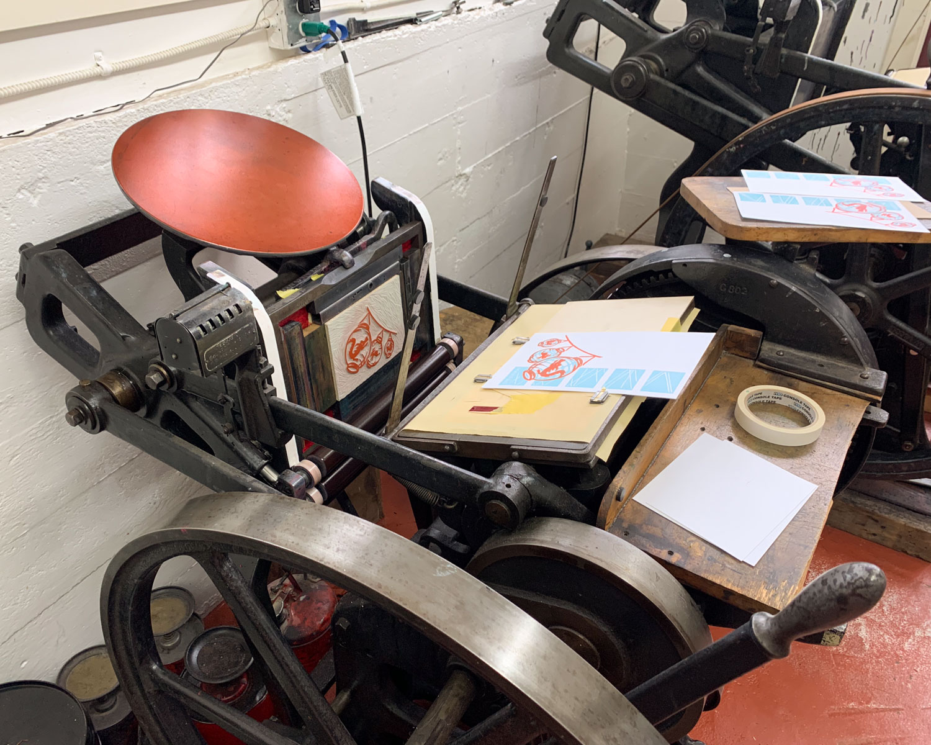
bigger of the cream colored paper and the printed card with blue pattern at pixel column 605, row 363: The cream colored paper.
the roll of masking tape longest dimension: 10.6 centimeters.
the metal rod at pixel column 380, row 452 width (real): 3.0 centimeters.
depth to the metal rod at pixel column 380, row 452: 99.6 centimeters.
direct distance the roll of masking tape at pixel column 782, row 400–the printed card with blue pattern at pixel column 605, row 363: 24.6 centimeters.
